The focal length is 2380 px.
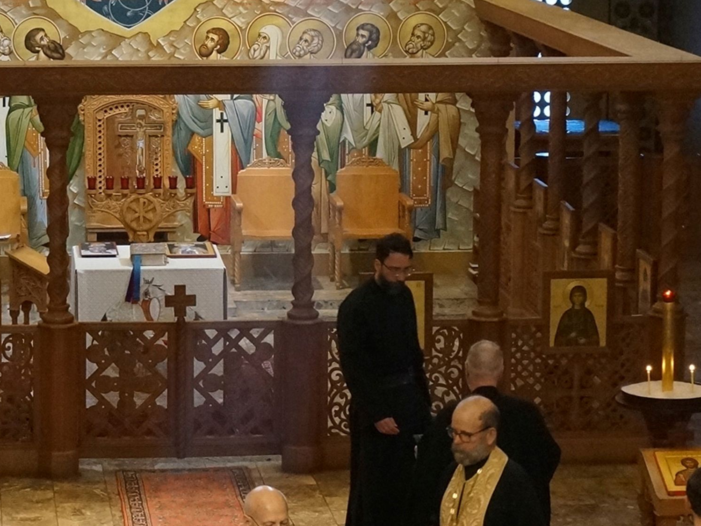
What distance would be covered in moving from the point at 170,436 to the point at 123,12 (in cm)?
580

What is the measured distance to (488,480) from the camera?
922 centimetres

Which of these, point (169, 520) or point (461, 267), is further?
point (461, 267)

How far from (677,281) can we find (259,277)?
249 inches

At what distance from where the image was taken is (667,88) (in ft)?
43.5

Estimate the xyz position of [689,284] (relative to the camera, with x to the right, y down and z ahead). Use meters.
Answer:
(2.72, 0.17, 19.30)

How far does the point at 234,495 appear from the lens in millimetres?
13220

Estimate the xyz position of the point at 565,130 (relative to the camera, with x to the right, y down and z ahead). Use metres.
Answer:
(1.54, -0.95, 17.15)

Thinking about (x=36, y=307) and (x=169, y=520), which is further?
(x=36, y=307)

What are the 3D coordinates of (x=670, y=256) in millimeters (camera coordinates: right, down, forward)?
(1790, -39, 13412)

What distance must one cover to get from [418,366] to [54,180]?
2.43m

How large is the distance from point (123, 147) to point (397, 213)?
2240mm

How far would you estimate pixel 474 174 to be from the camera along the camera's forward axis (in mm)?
19525

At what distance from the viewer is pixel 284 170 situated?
18.5 meters

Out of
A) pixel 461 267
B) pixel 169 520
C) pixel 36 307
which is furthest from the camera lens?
pixel 461 267

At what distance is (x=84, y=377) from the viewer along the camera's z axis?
13.4 metres

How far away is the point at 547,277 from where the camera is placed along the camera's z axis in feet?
44.7

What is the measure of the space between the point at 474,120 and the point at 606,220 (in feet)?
9.34

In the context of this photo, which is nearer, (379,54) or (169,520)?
(169,520)

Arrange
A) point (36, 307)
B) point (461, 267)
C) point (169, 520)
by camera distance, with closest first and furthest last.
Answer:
1. point (169, 520)
2. point (36, 307)
3. point (461, 267)

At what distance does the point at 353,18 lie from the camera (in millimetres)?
18810

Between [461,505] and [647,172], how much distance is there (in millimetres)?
11555

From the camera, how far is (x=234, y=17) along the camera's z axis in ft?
61.2
